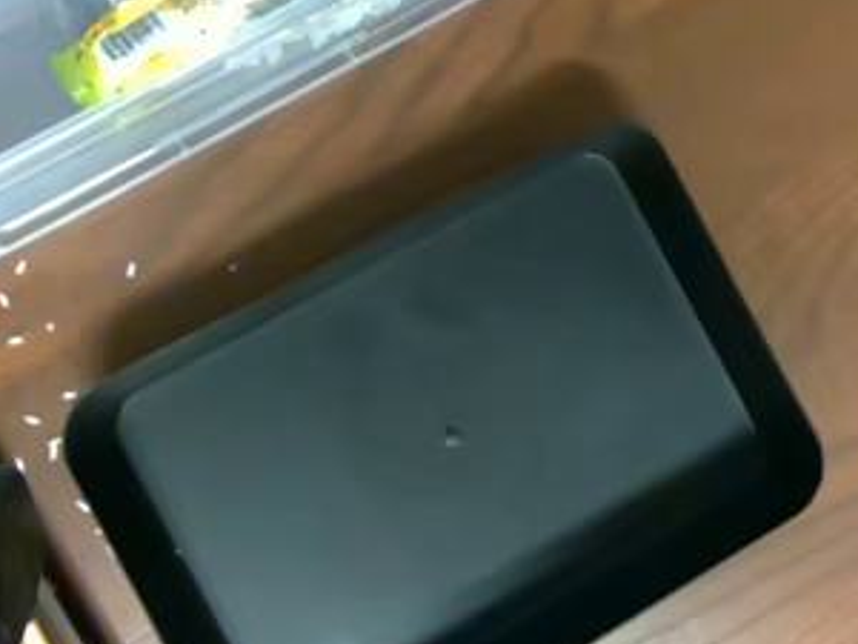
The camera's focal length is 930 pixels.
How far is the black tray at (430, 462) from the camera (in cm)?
38.8
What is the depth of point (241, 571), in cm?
39.3
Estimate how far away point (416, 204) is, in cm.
41.6
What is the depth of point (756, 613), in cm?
42.2
